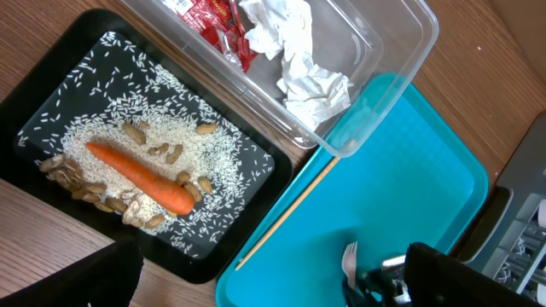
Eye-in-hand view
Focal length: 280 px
1. Identify the one closer to the camera: the point at (439, 170) or the point at (159, 191).
the point at (159, 191)
2. Guess how far the point at (248, 81) is from the lens. Roughly is fine.
roughly 26 cm
3. From the point at (248, 81), how far is the point at (531, 57)? Roughly is fine.
roughly 53 cm
